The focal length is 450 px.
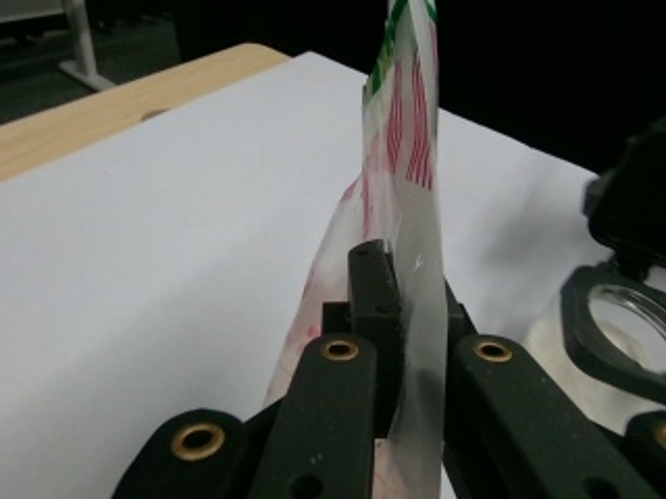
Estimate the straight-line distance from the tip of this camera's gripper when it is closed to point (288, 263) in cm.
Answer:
22.7

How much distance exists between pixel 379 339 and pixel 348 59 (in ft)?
5.219

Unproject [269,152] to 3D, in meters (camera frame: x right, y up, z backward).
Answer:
(-0.060, 0.092, -0.433)

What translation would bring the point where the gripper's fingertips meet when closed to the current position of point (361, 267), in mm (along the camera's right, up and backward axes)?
(-7, 4, 11)

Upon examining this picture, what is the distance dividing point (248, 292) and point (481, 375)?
0.844 ft

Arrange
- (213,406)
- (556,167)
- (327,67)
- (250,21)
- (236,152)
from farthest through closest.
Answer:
(250,21)
(327,67)
(556,167)
(236,152)
(213,406)

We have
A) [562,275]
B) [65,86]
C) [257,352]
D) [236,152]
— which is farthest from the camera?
[65,86]

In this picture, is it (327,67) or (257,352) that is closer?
(257,352)

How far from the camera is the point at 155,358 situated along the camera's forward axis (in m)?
0.264

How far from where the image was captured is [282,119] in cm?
48.0

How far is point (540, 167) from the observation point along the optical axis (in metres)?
0.507

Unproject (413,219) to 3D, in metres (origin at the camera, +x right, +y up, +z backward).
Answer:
(0.016, 0.006, -0.091)

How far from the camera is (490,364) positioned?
6.9 centimetres

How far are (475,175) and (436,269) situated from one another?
0.417 m

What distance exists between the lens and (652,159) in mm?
240

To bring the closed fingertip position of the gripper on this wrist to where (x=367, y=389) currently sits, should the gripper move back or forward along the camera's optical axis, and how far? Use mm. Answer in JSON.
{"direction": "back", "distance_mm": 50}

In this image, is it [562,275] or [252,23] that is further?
[252,23]

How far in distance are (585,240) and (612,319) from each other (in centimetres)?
20.6

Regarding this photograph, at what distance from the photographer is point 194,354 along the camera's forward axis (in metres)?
0.270

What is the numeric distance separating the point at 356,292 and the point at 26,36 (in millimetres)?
2350

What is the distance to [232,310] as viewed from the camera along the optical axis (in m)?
0.297

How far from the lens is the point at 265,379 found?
0.874 feet

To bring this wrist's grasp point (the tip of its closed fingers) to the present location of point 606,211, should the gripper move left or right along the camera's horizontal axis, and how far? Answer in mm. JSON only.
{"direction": "right", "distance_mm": 146}

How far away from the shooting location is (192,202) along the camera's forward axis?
0.365m

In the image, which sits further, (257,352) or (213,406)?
(257,352)

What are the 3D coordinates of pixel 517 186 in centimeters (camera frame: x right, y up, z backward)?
(19.4, 6.7, -47.0)

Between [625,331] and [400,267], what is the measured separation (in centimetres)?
20.9
